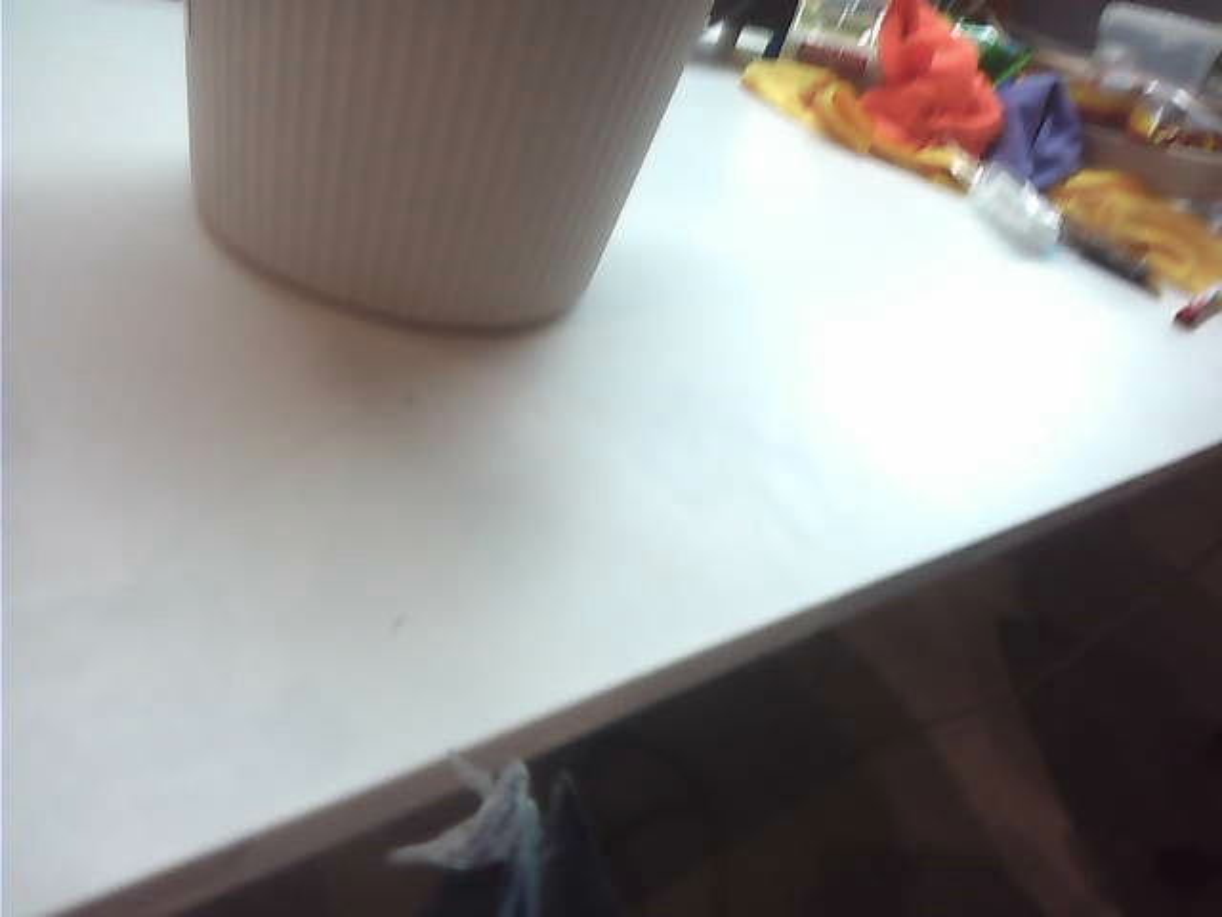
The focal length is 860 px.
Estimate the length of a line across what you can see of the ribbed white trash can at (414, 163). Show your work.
Actual span ≈ 18.8 cm
Edges: (191, 163), (640, 163)
Span in pixels = 640 − 191 = 449 px
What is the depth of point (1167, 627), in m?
1.75
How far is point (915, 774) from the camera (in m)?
1.25
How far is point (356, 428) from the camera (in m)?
0.32
